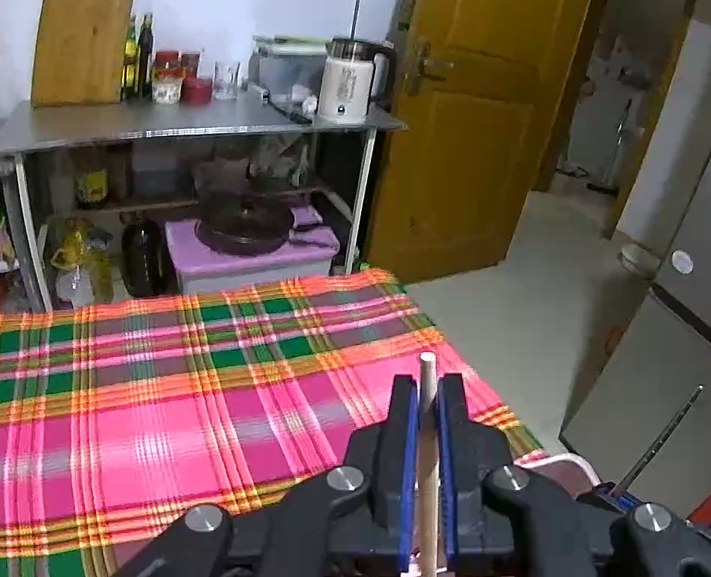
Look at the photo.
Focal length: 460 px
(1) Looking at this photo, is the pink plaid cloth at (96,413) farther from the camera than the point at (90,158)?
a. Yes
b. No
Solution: b
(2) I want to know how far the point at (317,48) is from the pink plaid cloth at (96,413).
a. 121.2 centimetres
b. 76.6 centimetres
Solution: a
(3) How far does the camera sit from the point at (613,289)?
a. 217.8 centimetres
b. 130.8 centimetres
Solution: a
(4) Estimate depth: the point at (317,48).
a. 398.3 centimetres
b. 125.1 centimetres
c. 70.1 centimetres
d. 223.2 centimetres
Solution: b
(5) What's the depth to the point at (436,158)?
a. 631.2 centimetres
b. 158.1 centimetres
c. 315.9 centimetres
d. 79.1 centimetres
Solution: b
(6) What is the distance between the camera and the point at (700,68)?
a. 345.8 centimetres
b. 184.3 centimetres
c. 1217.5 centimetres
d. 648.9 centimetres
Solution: b
